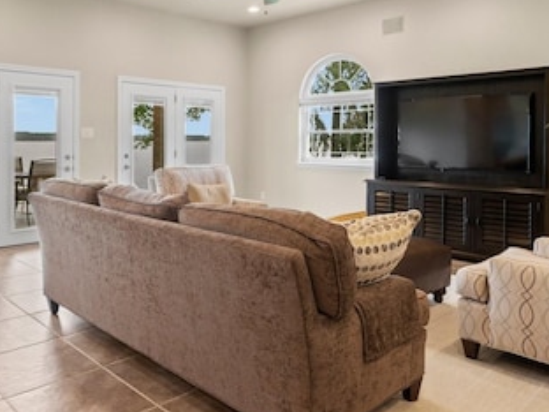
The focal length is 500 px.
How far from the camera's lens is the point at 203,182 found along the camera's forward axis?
5656 mm

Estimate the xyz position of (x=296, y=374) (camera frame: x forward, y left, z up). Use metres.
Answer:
(1.82, -0.06, -0.57)

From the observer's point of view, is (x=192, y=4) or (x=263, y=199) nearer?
(x=192, y=4)

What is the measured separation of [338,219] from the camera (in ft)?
14.3

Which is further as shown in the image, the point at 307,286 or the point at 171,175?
the point at 171,175

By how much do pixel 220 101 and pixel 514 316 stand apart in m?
5.54

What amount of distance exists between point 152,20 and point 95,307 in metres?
4.80

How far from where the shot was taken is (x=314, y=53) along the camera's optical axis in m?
6.97

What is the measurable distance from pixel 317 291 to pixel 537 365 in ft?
5.93

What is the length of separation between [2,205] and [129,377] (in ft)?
12.1

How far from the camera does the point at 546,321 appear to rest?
271cm

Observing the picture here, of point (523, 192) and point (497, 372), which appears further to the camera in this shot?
point (523, 192)

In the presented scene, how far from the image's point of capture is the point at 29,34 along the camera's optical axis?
5.27m

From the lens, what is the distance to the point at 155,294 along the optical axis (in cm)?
236

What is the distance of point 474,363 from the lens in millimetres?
2959

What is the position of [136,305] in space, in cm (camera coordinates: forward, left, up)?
(252, 71, -50)

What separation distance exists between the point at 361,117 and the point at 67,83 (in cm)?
380

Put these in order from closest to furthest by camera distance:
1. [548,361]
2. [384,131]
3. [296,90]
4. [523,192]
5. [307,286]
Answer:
[307,286] → [548,361] → [523,192] → [384,131] → [296,90]

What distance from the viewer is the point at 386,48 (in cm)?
625

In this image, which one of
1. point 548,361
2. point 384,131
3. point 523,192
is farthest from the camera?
point 384,131

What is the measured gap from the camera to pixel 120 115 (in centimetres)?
623

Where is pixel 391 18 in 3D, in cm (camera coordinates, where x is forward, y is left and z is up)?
(616, -141, 232)

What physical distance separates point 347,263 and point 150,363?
1.49 m
